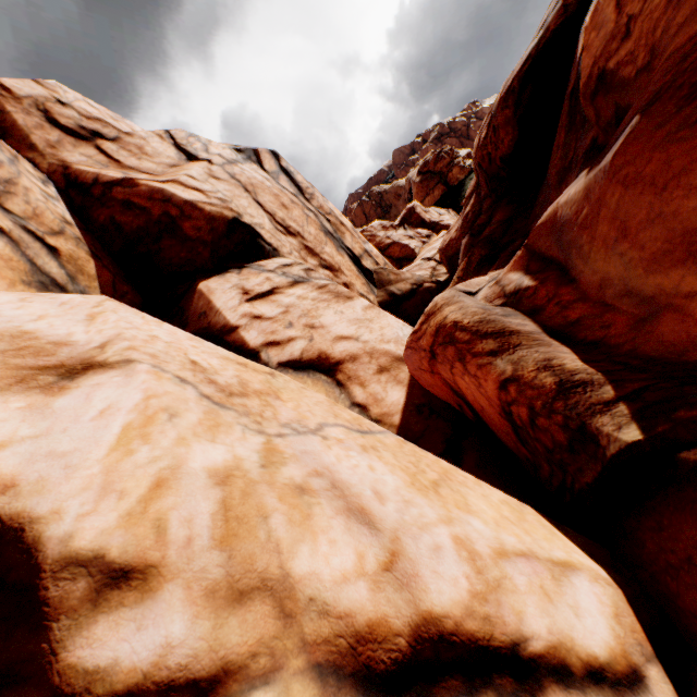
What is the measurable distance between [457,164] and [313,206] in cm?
5584

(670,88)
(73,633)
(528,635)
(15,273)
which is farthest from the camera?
(15,273)

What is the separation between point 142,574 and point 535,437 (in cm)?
451

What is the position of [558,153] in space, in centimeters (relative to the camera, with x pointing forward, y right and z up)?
(794, 477, 445)

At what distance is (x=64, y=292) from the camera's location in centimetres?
881

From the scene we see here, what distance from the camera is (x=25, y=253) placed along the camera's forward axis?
322 inches

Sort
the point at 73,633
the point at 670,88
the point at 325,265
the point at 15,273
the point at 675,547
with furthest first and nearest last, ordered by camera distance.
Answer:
the point at 325,265
the point at 15,273
the point at 670,88
the point at 675,547
the point at 73,633

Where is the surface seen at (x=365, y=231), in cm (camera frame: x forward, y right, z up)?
(3516, 170, 1181)

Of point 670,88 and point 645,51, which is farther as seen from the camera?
point 645,51

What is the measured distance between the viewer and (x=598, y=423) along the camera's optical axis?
3582 mm

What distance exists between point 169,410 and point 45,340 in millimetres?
2181

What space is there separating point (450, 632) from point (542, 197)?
398 inches

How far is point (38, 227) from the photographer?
9094 millimetres

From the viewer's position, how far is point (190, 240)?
11.6m

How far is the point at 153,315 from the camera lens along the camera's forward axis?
38.1ft

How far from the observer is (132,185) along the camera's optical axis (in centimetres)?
1133

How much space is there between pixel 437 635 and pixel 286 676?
1.01 meters

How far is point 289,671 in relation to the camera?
198 centimetres

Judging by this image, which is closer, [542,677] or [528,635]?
[542,677]

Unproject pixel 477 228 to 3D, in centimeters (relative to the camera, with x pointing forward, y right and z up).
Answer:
(1376, 509, 475)

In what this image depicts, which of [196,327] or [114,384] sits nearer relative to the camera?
[114,384]

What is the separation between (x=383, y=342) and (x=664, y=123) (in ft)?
21.1

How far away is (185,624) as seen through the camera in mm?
2092
